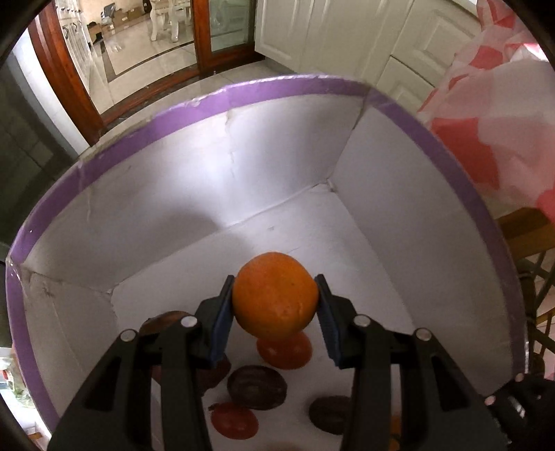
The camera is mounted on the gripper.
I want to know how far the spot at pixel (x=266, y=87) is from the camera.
About 8.7cm

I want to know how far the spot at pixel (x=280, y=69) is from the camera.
About 96.5cm

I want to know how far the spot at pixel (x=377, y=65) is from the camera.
About 53.4cm

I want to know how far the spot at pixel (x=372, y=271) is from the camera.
About 17.5cm

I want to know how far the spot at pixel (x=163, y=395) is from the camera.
About 4.0cm

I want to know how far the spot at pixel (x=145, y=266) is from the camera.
About 15.2cm

